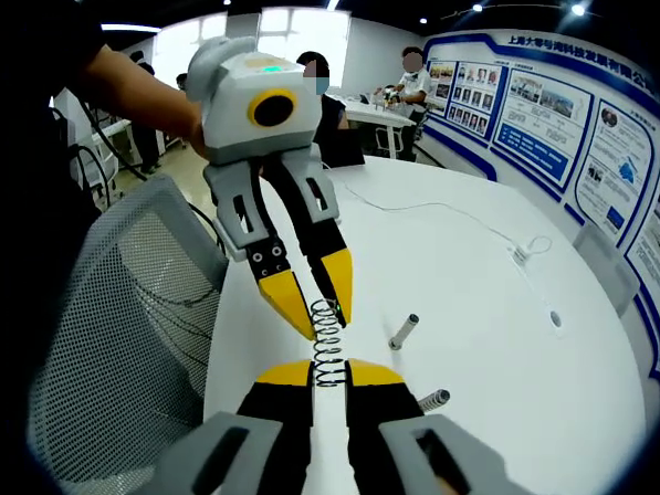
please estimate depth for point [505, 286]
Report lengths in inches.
~13.7 inches.
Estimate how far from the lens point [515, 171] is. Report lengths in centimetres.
~183.5 centimetres.
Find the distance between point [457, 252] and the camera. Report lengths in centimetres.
~40.6 centimetres.
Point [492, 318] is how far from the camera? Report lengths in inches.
~11.4 inches.
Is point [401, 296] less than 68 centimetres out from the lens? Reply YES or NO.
YES.
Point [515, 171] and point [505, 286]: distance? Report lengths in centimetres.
~241.9 centimetres.
